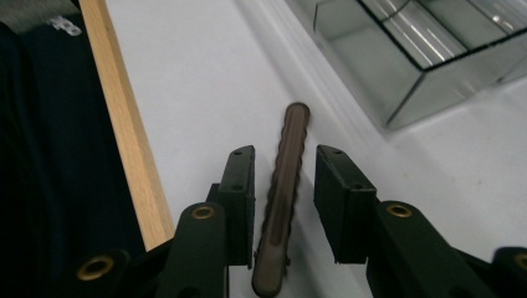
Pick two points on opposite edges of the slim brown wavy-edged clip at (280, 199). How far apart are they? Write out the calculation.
True size ~ 1.1 cm
Endpoints: (267, 198), (295, 202)
Apparent size = sqrt((295 - 267)**2 + (202 - 198)**2) = 28 px
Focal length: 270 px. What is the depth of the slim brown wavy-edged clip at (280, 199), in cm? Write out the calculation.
Distance from the camera = focal length * true size / apparent size = 270 * 1.1 / 28 = 10.6 cm
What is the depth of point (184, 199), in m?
0.11
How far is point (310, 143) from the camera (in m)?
0.12
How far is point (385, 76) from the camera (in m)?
0.10
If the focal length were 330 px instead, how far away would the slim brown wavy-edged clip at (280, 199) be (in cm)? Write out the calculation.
Distance from the camera = focal length * true size / apparent size = 330 * 1.1 / 28 = 13.0 cm
